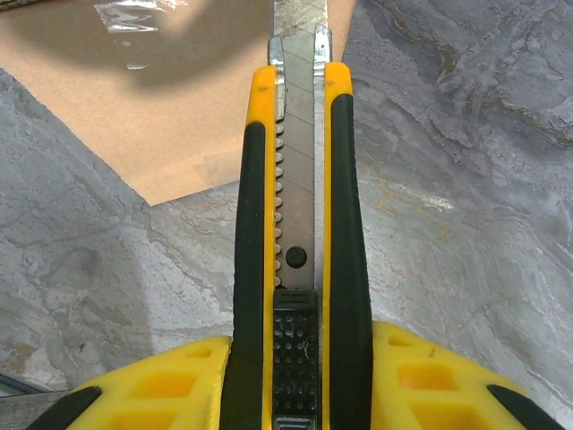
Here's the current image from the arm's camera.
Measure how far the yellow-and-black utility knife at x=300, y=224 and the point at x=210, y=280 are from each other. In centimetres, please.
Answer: 17cm
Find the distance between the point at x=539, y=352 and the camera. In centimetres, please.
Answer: 24cm
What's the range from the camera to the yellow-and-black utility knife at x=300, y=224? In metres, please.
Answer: 0.09m
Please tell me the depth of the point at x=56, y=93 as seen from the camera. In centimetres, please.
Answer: 13cm
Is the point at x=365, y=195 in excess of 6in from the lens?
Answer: yes
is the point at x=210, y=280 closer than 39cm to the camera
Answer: yes
